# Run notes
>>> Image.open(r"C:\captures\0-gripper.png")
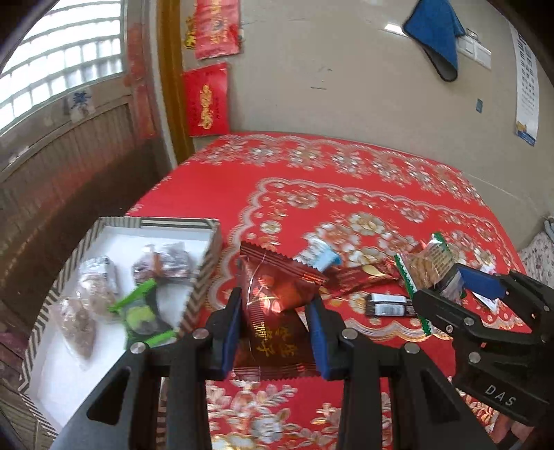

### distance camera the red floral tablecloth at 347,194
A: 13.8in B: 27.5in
A: 13.8in

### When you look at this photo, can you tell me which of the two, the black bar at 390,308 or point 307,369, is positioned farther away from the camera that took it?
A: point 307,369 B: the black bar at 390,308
B: the black bar at 390,308

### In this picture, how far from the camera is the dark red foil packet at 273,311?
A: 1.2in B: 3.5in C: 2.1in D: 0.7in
B: 3.5in

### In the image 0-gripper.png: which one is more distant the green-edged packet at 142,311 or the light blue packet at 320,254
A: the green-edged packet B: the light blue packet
B: the light blue packet

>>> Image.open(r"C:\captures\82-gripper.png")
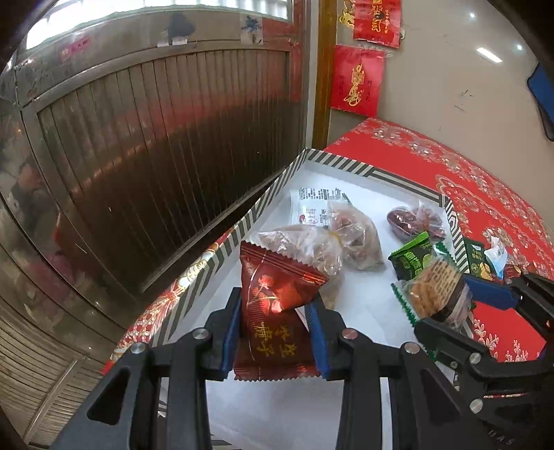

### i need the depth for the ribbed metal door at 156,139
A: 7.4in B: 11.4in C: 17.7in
B: 11.4in

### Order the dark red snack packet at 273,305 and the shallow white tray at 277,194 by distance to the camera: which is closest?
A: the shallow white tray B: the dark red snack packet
B: the dark red snack packet

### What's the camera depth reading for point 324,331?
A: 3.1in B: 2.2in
A: 3.1in

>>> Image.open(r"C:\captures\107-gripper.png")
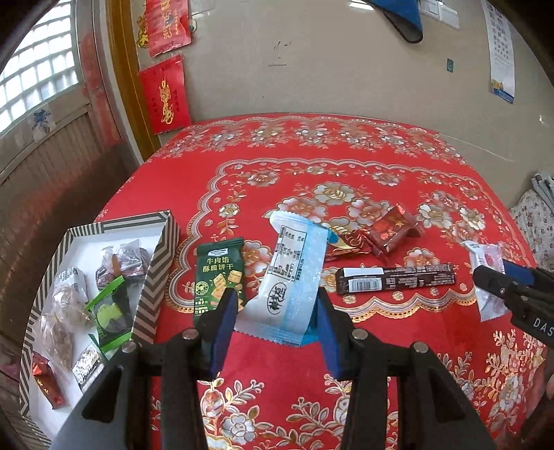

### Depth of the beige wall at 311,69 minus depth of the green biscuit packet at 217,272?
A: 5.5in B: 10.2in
B: 10.2in

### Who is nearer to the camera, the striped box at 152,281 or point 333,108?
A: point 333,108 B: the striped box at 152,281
B: the striped box at 152,281

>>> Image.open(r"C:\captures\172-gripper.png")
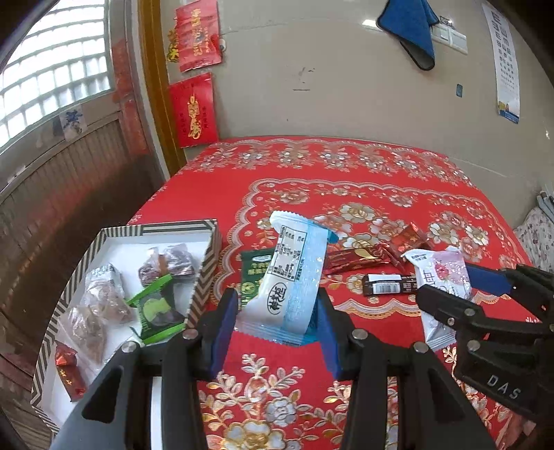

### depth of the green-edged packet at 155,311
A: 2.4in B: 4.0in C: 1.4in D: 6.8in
D: 6.8in

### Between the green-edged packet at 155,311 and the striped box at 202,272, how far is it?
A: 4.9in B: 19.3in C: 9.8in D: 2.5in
D: 2.5in

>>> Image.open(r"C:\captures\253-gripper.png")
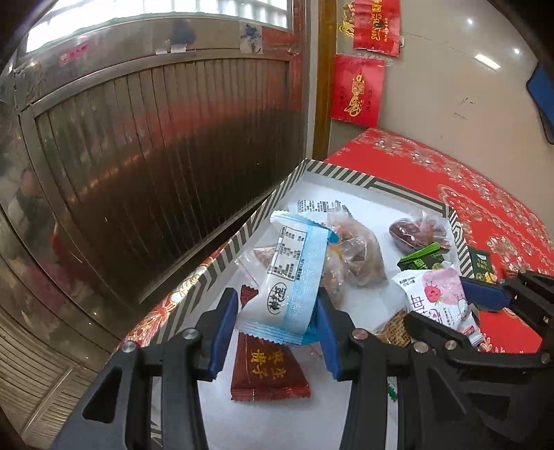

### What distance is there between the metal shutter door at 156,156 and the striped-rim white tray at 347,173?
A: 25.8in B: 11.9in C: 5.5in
B: 11.9in

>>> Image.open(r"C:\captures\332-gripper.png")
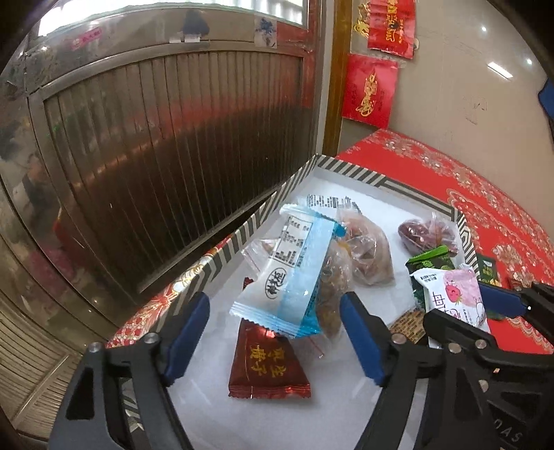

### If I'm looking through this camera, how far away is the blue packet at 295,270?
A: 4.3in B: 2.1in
A: 4.3in

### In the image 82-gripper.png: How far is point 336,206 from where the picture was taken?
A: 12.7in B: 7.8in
B: 7.8in

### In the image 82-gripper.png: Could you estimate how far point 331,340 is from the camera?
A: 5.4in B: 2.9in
B: 2.9in

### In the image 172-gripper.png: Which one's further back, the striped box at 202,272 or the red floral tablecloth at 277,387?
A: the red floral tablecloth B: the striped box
B: the striped box

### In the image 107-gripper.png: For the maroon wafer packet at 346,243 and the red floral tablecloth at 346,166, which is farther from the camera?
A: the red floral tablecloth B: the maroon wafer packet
A: the red floral tablecloth

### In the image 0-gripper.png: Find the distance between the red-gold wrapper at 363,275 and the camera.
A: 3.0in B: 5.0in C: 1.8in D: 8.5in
D: 8.5in

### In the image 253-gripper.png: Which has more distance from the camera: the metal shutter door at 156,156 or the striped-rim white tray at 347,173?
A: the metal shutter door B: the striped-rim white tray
A: the metal shutter door

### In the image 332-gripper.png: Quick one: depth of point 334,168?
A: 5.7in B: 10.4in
B: 10.4in

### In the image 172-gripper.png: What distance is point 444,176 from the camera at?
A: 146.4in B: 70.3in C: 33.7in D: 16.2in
D: 16.2in

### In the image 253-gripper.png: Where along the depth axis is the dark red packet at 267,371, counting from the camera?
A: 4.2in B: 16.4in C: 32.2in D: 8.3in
A: 4.2in

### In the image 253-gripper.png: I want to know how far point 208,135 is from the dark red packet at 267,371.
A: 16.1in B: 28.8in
A: 16.1in

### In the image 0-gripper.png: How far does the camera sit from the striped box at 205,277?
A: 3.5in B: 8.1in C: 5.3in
B: 8.1in

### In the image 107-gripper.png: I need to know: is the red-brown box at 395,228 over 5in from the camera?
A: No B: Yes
B: Yes

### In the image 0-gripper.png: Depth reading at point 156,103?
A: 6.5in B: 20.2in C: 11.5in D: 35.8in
B: 20.2in

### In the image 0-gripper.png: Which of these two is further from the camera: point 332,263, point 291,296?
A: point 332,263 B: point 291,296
A: point 332,263

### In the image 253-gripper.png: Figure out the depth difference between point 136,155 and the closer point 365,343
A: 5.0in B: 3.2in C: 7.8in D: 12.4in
C: 7.8in

